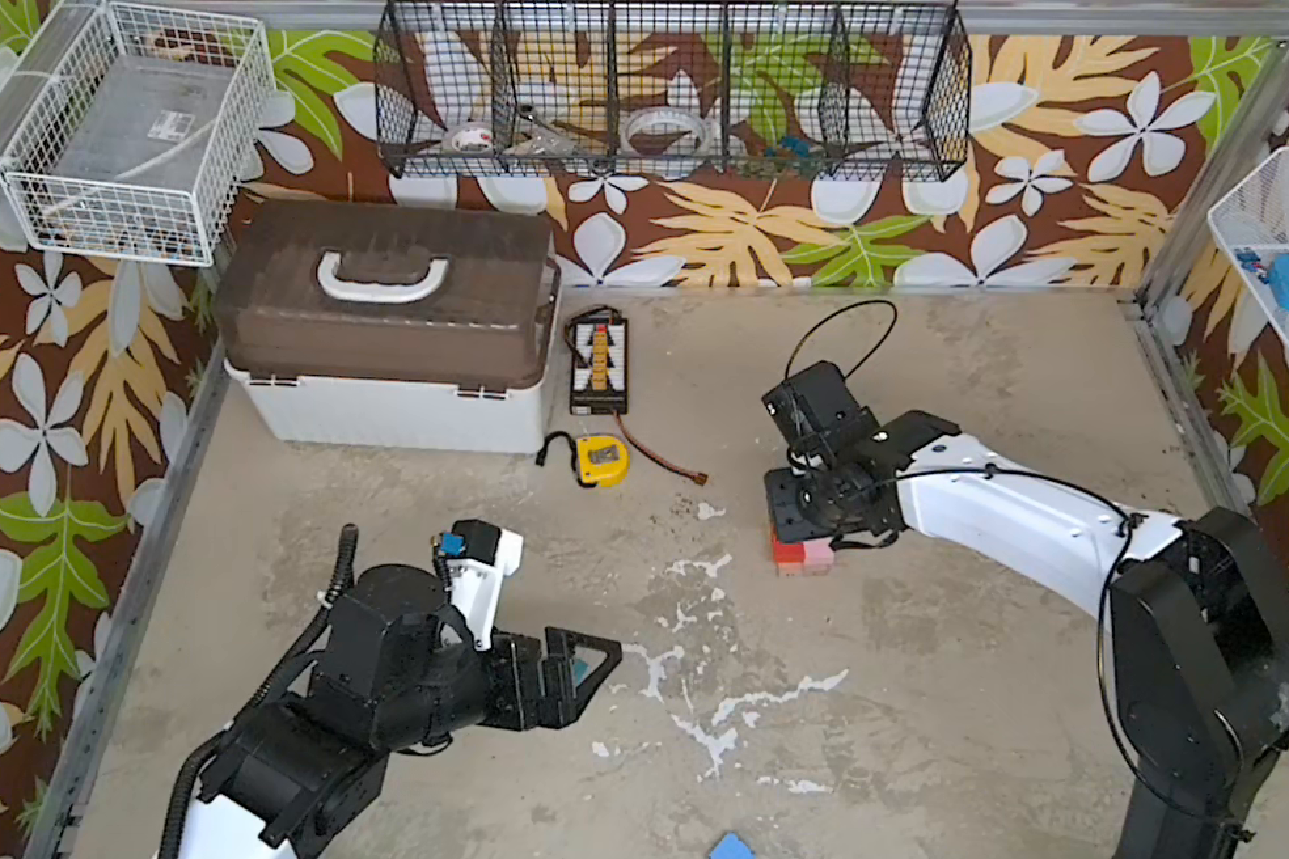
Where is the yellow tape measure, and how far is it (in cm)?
(601, 461), 103.9 cm
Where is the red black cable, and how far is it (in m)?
(701, 478), 1.053 m
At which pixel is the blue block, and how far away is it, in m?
(732, 858), 0.808 m
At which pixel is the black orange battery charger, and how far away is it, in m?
(597, 360), 1.140 m
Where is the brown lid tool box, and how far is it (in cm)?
(397, 359), 97.2 cm
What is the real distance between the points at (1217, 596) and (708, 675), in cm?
48.3
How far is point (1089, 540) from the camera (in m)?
0.540
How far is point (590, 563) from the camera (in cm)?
99.2
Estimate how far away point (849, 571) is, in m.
0.983
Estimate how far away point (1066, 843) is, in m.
0.817
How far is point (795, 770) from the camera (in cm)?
86.3
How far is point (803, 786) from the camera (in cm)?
85.6
